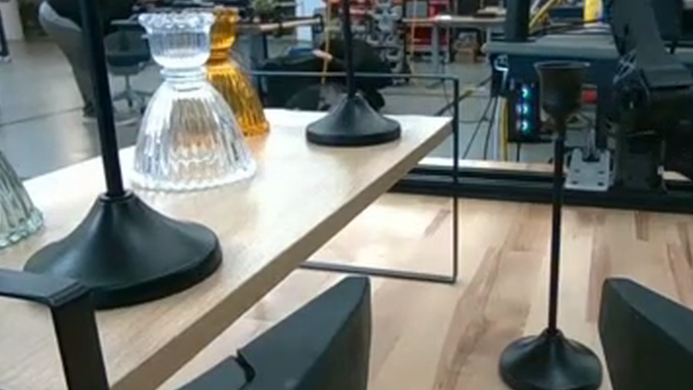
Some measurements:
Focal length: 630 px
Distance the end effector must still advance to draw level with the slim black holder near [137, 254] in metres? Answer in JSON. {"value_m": 0.123}
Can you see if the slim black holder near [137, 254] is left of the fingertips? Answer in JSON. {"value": true}
